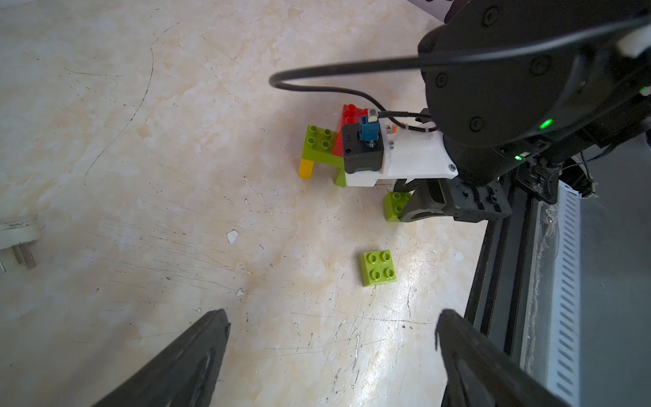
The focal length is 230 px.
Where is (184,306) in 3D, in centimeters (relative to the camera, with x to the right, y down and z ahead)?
(-13.2, 9.6, 20.9)

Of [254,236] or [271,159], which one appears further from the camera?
[271,159]

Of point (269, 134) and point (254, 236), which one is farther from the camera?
point (269, 134)

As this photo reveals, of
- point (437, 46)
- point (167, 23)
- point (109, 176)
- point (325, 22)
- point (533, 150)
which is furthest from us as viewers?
point (325, 22)

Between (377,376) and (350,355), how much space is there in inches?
1.23

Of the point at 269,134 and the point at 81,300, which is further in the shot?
the point at 269,134

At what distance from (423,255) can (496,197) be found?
0.11m

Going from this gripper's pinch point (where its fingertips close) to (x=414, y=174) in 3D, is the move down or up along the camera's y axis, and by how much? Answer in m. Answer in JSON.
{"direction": "up", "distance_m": 0.066}

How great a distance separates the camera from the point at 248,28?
39.6cm

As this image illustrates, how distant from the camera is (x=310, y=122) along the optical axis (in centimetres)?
33.3

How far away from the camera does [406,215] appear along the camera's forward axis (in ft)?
0.83

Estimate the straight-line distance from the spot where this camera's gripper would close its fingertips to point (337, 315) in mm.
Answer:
152

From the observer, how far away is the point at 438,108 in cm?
12.5

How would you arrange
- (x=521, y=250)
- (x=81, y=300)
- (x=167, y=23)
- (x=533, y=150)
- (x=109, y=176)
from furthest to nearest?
(x=167, y=23) > (x=521, y=250) > (x=109, y=176) > (x=81, y=300) > (x=533, y=150)

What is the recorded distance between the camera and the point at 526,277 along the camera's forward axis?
0.29 metres

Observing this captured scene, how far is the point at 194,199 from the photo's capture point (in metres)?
0.25

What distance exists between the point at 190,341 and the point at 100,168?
0.891 feet

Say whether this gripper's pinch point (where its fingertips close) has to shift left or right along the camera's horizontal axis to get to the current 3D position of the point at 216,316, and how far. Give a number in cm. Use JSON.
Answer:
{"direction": "left", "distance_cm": 4.7}

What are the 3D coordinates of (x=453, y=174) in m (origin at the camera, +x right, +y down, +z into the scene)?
(0.102, -0.015, 0.185)

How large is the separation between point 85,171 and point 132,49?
7.56 inches

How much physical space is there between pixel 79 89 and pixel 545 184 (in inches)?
26.07

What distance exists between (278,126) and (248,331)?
0.23m

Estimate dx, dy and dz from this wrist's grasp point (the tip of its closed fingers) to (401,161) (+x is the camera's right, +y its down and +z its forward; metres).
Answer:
(0.059, -0.076, 0.088)

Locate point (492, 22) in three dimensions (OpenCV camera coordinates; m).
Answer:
(0.071, -0.070, 0.098)

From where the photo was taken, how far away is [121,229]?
0.23 m

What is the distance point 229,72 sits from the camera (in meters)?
0.34

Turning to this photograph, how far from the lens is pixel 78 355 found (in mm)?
181
